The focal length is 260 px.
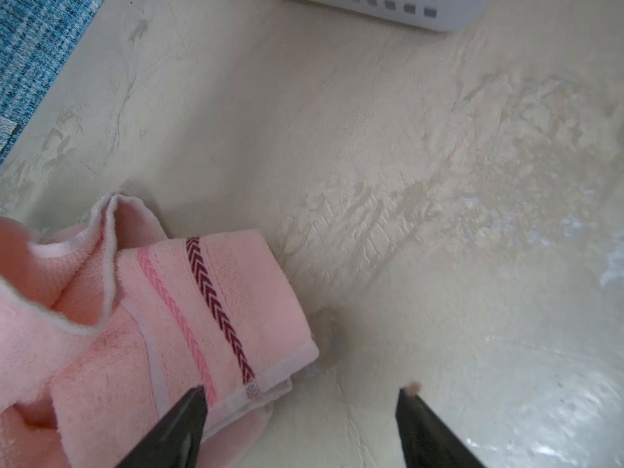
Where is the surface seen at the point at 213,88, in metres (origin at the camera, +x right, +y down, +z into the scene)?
(-0.074, -0.101, 0.188)

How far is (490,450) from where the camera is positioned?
121mm

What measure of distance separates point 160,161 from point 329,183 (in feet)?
0.44

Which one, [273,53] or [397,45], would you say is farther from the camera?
[273,53]

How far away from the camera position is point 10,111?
26.2 centimetres

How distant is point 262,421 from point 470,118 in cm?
19.0

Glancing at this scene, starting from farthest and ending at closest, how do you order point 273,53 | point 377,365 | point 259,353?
point 273,53
point 377,365
point 259,353

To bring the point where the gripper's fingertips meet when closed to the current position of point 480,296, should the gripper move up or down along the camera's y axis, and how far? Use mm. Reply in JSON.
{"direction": "up", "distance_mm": 21}

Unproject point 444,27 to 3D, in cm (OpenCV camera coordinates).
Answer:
(7.1, -10.4, 14.1)

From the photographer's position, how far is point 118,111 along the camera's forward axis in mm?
214

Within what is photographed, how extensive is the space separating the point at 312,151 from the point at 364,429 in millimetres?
144

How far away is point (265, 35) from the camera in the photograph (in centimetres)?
18.0

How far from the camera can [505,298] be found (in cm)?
12.6

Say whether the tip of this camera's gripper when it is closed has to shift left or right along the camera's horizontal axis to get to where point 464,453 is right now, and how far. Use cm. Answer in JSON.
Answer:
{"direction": "right", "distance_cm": 4.1}

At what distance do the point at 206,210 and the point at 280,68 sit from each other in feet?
0.34

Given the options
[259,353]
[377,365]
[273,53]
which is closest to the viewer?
[259,353]

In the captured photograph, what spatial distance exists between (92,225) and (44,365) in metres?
0.07

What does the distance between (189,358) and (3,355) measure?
4.02 inches

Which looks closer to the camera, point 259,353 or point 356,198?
point 259,353

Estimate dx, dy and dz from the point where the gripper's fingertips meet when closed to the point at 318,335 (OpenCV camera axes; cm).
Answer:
(0.8, 0.4, 5.2)

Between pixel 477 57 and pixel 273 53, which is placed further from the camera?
pixel 273 53

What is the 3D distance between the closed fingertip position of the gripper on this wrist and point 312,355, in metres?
0.02

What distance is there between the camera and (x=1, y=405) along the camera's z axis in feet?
0.48

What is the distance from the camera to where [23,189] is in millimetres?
239

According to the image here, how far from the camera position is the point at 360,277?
0.474 ft

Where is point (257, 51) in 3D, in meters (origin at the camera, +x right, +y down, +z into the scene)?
(-0.039, -0.121, 0.181)

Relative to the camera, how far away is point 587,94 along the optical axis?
0.414ft
